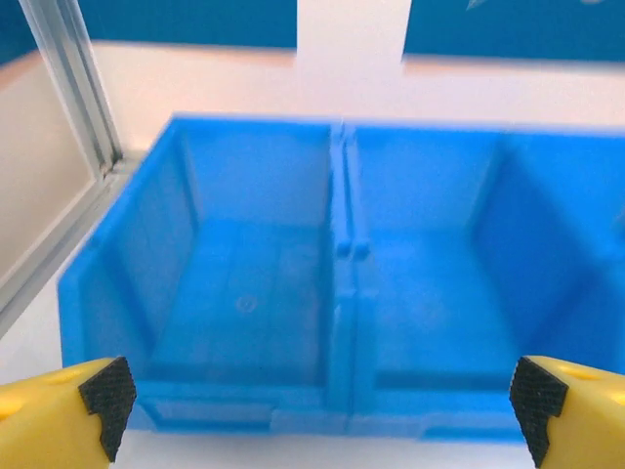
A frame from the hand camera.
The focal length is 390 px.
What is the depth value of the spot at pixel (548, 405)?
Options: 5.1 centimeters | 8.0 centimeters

8.0 centimeters

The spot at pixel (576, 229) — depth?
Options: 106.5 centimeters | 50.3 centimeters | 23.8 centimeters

23.8 centimeters

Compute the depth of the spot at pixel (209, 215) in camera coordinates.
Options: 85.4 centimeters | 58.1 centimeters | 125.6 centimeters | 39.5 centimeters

39.5 centimeters

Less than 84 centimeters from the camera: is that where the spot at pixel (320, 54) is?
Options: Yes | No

Yes

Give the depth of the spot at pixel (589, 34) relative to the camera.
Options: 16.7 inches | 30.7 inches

16.7 inches

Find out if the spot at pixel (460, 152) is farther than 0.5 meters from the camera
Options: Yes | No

No

